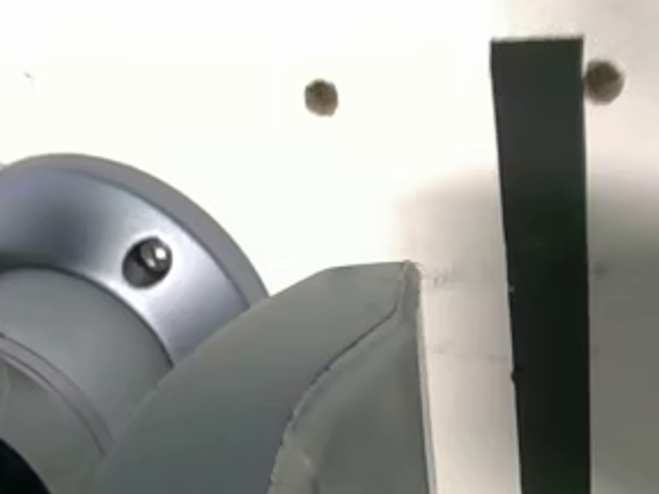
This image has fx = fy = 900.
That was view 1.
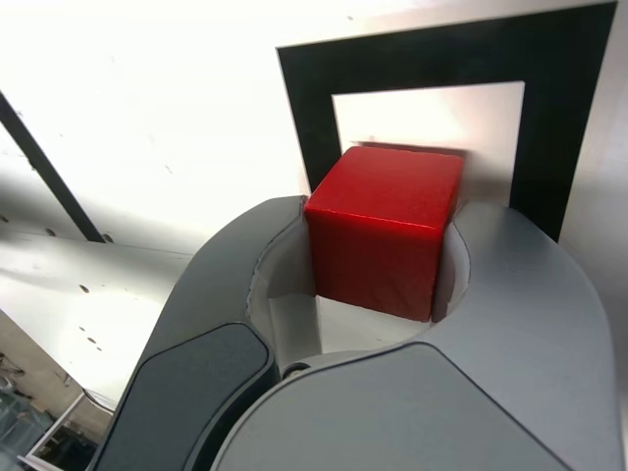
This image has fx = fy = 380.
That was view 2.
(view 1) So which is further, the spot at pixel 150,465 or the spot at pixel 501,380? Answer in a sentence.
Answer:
Of the spot at pixel 150,465 and the spot at pixel 501,380, the one farther from the camera is the spot at pixel 501,380.
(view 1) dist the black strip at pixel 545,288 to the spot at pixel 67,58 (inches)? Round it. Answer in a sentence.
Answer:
A straight line from the black strip at pixel 545,288 to the spot at pixel 67,58 would be 5 inches long.
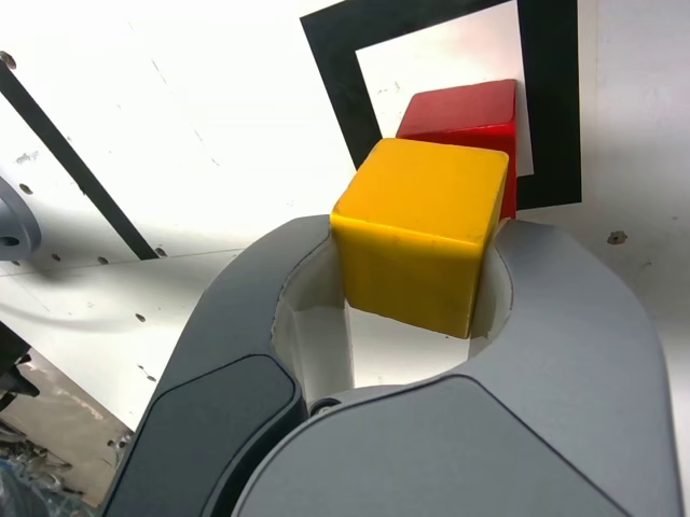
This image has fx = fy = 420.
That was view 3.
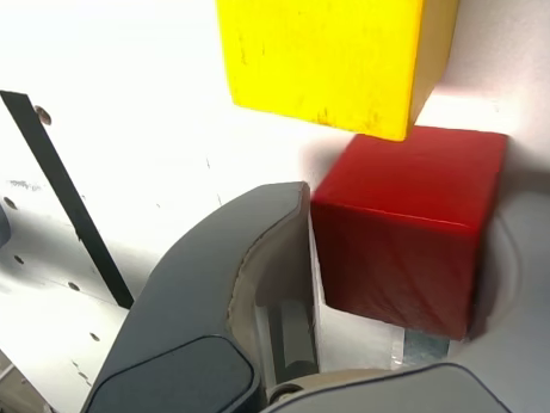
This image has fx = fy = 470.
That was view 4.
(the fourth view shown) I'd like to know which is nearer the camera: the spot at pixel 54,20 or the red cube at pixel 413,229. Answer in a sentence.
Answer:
Comparing how far the spot at pixel 54,20 and the red cube at pixel 413,229 are from the camera, the nearer is the red cube at pixel 413,229.
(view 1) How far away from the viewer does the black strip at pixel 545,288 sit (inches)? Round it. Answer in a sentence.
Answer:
The black strip at pixel 545,288 has a depth from the camera of 9 inches.
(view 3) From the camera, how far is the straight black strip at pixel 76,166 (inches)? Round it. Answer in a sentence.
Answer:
The straight black strip at pixel 76,166 is at a depth of 10 inches.
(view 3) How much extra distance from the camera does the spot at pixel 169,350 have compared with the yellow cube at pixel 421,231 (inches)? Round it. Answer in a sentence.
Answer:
The range offset of the spot at pixel 169,350 beyond the yellow cube at pixel 421,231 is 12 inches.
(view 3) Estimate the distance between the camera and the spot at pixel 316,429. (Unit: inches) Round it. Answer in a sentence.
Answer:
The distance from the camera to the spot at pixel 316,429 is 2 inches.
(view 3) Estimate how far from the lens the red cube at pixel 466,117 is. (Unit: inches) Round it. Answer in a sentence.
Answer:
Relative to the camera, the red cube at pixel 466,117 sits at a depth of 6 inches.
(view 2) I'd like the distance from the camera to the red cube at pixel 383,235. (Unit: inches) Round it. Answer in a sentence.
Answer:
Along the camera's viewing axis, the red cube at pixel 383,235 is 4 inches out.
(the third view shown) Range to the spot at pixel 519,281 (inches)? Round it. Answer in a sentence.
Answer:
The estimated depth of the spot at pixel 519,281 from the camera is 3 inches.
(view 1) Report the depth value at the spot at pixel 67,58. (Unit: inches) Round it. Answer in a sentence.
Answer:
The spot at pixel 67,58 lies at roughly 9 inches from the camera.
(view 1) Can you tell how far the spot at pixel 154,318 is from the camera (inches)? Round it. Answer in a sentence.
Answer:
The range from the camera to the spot at pixel 154,318 is 9 inches.
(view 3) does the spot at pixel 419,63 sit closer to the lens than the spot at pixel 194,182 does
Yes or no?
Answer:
Yes.
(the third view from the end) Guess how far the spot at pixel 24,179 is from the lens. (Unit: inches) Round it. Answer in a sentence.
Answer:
From where the picture was taken, the spot at pixel 24,179 is about 10 inches away.
